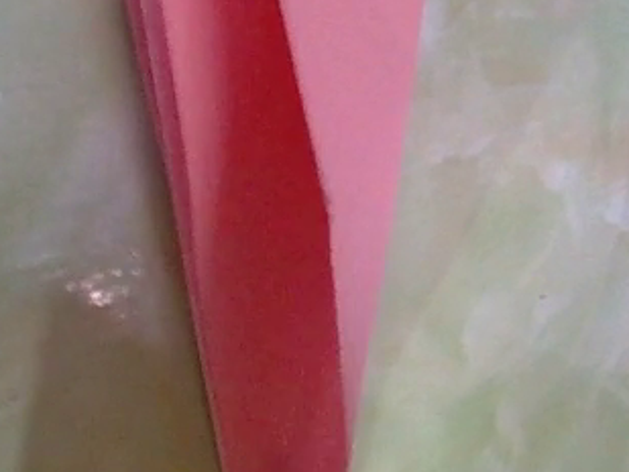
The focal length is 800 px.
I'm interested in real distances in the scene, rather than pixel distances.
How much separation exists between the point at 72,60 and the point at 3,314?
0.068ft

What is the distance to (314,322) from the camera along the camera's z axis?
83 millimetres

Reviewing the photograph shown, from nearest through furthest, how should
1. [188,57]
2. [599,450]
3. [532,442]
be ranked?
1. [188,57]
2. [532,442]
3. [599,450]

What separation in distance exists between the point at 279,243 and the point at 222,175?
1.0cm

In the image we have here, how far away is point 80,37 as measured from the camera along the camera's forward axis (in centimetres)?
6.2

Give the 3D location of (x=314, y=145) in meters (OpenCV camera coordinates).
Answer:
(0.000, -0.009, 0.078)

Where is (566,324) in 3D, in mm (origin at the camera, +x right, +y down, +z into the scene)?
(44, 15, 139)

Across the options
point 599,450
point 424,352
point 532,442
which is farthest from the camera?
point 599,450

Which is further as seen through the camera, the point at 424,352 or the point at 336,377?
the point at 424,352

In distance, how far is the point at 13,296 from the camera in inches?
2.49

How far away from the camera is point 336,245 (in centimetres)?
8.4

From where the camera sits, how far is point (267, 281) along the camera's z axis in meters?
0.078

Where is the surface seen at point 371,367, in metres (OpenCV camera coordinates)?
(0.007, 0.016, 0.100)

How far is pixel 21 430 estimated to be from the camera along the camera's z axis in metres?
0.067

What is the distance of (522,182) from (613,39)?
30mm

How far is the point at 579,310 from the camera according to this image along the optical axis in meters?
0.141

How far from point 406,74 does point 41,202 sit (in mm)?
43

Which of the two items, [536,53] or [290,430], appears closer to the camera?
[290,430]

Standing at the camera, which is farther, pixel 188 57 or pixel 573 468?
pixel 573 468

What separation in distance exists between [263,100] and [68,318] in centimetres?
2.6

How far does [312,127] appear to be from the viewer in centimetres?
7.8

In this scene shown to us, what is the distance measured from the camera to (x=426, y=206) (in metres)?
0.100

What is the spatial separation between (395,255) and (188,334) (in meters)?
0.031
